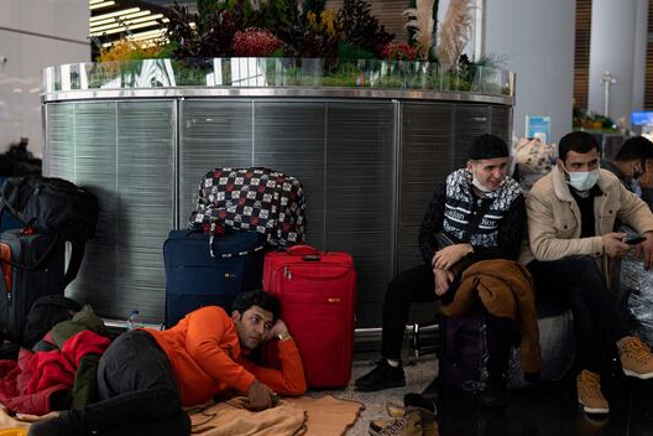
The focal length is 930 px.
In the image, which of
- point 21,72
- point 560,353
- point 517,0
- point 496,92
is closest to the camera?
point 560,353

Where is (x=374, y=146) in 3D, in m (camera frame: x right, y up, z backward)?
(0.29, 0.43, -5.72)

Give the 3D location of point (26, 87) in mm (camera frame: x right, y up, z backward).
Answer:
(-6486, 2824, -19925)

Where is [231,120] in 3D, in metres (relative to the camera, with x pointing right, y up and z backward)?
(-0.58, 0.59, -5.67)

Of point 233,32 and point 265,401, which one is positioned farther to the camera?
point 233,32

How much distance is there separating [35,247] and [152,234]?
2.38 feet

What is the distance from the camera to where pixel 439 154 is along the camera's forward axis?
5.97m

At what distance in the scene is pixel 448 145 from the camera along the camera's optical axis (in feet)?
19.8

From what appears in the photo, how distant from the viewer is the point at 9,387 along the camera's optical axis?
179 inches

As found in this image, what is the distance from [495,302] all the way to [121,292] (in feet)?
8.42

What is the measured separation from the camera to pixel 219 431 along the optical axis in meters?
3.99

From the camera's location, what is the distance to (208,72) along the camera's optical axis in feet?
18.7

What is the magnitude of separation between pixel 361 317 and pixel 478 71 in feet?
6.09

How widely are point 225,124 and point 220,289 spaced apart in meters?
1.12

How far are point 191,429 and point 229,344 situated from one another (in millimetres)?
583

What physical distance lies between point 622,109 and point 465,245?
24.1 m

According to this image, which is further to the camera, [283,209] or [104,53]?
[104,53]

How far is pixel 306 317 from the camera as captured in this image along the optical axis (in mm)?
4835

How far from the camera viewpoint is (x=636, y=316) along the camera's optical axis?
226 inches

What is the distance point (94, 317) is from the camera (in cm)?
493

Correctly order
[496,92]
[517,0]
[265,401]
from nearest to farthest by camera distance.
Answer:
[265,401]
[496,92]
[517,0]

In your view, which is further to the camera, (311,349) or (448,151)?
(448,151)

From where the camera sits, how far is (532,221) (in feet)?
16.7
